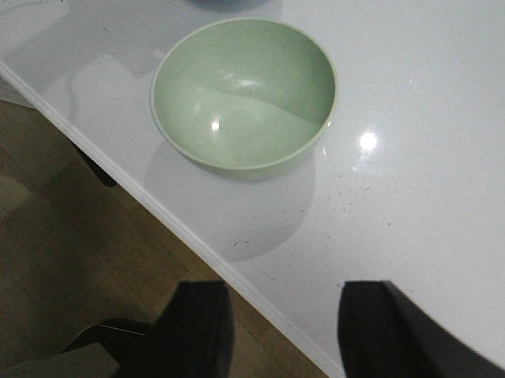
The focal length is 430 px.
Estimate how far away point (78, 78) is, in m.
0.389
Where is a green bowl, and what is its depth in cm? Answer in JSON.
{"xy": [244, 90], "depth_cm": 35.5}
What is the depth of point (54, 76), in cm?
39.1
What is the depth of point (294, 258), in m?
0.314
